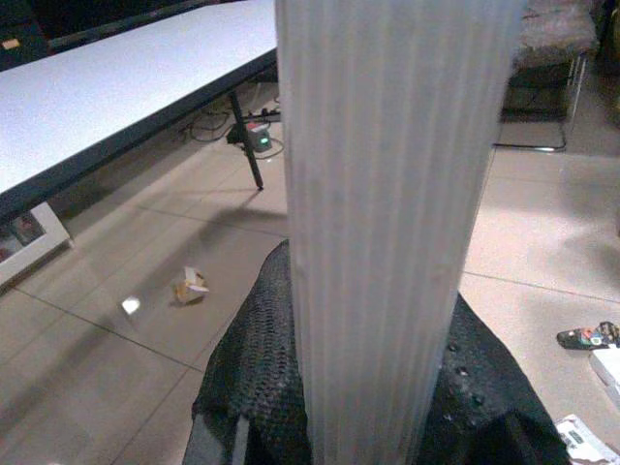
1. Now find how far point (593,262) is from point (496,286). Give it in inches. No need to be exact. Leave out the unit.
10
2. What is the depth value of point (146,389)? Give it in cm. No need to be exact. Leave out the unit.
93
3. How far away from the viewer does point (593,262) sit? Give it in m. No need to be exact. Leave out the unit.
1.01
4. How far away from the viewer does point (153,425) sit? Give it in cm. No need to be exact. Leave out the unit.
86
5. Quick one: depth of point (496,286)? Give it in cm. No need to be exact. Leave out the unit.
101
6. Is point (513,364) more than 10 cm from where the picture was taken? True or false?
False.
